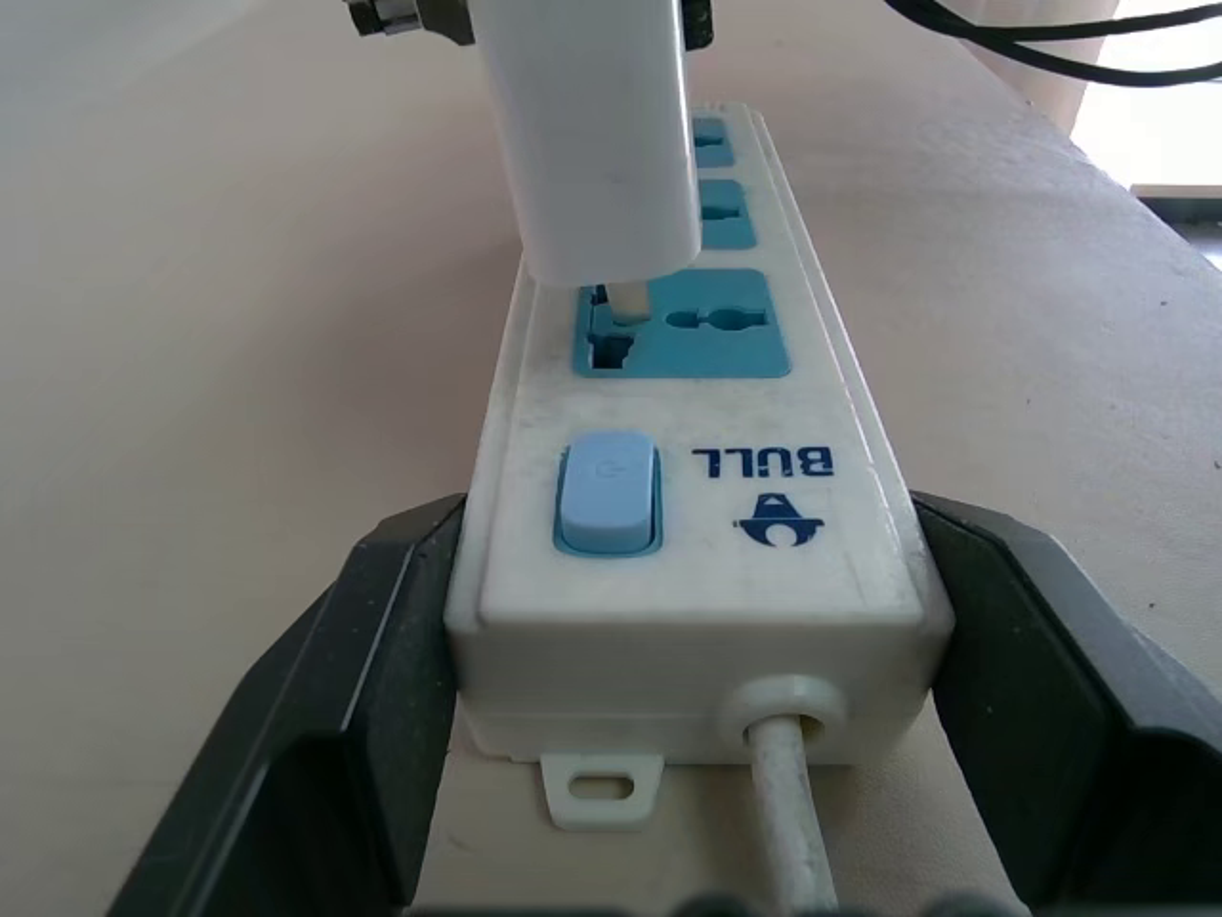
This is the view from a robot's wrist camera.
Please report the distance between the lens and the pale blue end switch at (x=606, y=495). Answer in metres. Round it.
0.09 m.

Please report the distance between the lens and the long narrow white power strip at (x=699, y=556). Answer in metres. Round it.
0.09 m.

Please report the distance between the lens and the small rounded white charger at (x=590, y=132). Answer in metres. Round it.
0.08 m.

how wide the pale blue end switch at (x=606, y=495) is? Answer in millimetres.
12 mm.

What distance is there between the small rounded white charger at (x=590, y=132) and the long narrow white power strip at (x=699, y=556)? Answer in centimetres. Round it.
5 cm.

